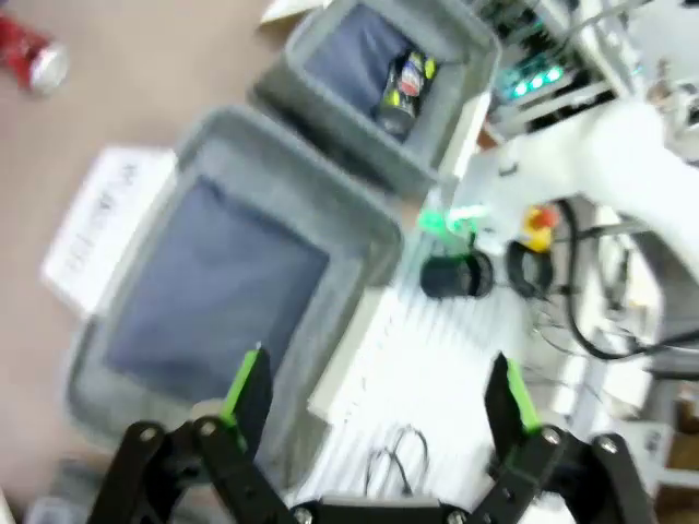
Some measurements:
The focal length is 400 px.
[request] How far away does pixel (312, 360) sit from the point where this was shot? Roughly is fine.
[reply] 15 inches
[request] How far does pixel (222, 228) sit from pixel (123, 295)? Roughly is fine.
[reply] 4 inches
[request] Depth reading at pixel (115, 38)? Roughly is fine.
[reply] 13 inches
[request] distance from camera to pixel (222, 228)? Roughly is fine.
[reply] 14 inches
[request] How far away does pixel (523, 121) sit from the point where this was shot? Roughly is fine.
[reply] 64 inches
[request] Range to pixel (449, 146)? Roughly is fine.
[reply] 17 inches
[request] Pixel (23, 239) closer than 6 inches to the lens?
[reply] No
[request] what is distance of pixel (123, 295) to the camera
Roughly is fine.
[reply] 12 inches
